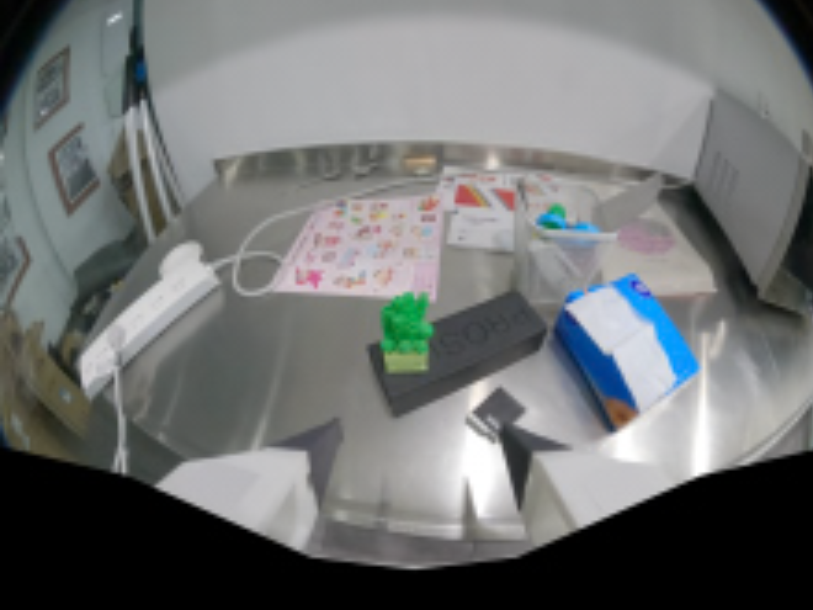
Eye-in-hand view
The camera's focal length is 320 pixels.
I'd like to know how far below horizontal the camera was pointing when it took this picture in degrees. 49
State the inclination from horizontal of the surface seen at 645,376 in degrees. 7
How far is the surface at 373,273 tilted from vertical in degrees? 88
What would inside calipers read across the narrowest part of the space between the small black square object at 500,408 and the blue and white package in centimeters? 7
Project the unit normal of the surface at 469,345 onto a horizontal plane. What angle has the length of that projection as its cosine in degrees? 88
